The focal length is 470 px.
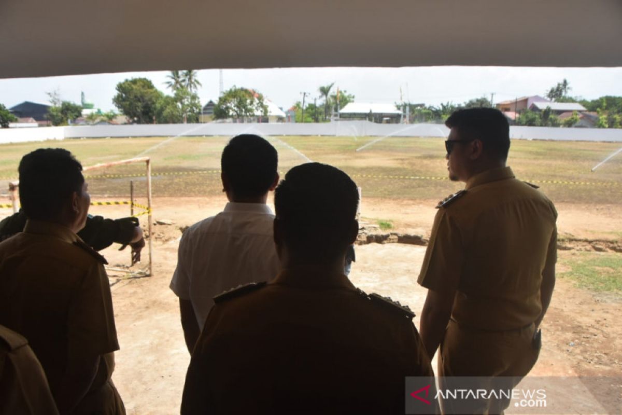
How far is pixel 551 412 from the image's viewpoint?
138 inches

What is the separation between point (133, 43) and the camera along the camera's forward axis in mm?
2531

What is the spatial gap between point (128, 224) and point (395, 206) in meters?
11.6

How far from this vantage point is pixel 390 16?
7.48ft

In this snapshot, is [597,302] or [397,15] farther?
[597,302]

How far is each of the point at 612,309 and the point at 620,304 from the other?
27 centimetres

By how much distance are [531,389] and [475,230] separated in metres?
2.66

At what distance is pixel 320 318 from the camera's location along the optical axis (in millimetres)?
1001

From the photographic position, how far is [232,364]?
1.01 m

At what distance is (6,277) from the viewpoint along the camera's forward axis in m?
1.57

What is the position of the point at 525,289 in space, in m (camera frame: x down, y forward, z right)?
(0.36, 2.04, 0.93)

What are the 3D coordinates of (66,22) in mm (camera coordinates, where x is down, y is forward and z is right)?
(-926, 2352, -1225)

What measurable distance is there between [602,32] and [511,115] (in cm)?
6029

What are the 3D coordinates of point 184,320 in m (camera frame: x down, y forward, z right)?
(0.46, 1.92, -0.52)

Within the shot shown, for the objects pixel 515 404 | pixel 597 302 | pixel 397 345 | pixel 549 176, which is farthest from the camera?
pixel 549 176

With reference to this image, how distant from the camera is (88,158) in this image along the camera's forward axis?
25.1m

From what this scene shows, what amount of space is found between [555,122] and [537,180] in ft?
108

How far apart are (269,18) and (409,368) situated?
1906 millimetres

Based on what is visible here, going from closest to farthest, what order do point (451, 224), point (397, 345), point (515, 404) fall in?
point (397, 345) → point (451, 224) → point (515, 404)

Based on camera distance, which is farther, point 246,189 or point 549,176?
point 549,176

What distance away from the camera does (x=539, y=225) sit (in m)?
2.08

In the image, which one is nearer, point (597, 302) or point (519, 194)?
point (519, 194)

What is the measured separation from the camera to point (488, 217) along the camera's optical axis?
6.53ft
